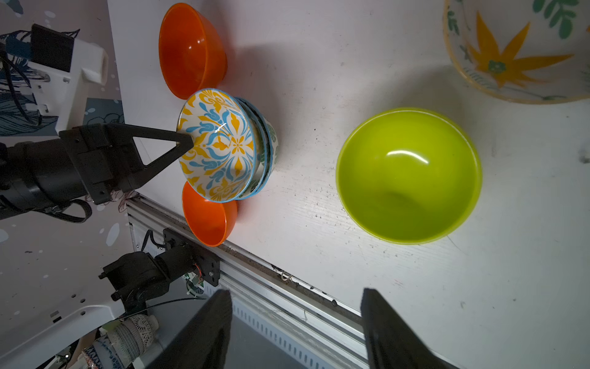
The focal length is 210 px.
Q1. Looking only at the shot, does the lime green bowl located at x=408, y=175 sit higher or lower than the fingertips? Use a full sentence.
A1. The lime green bowl located at x=408, y=175 is higher in the shot.

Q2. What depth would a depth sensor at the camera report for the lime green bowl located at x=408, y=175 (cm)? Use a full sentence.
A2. The estimated depth of the lime green bowl located at x=408, y=175 from the camera is 21.5 cm.

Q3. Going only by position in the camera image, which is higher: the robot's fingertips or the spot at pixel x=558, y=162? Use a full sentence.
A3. In the camera image, the spot at pixel x=558, y=162 appears higher than the robot's fingertips.

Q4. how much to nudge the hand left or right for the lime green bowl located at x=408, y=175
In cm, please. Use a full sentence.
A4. The left-right offset of the lime green bowl located at x=408, y=175 with respect to the end effector is 11.6 cm right.

